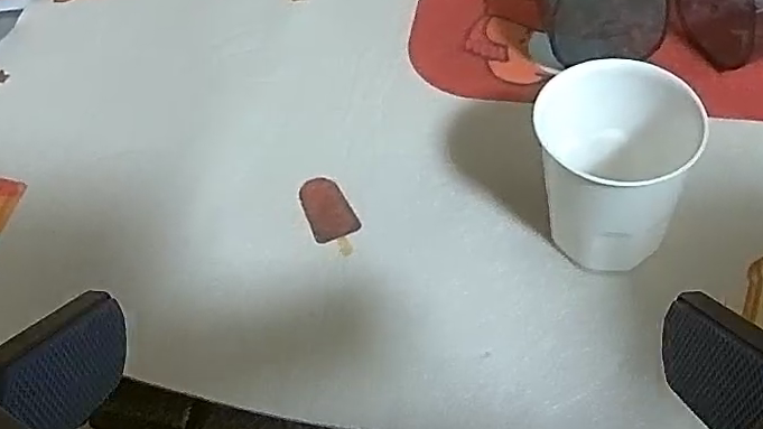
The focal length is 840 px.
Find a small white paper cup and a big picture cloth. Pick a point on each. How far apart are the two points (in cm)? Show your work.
Small white paper cup: pixel (619, 128), depth: about 32.5 cm
Big picture cloth: pixel (258, 123), depth: about 39.6 cm
Gap across the image: about 15.4 cm
Depth gap = 39.6 - 32.5 = 7.1 cm
Straight-line distance = sqrt(gap across the image^2 + depth gap^2) = sqrt(15.4^2 + 7.1^2) = 17.0 cm
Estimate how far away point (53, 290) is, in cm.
32.9
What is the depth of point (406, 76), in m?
0.414
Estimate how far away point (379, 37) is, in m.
0.437
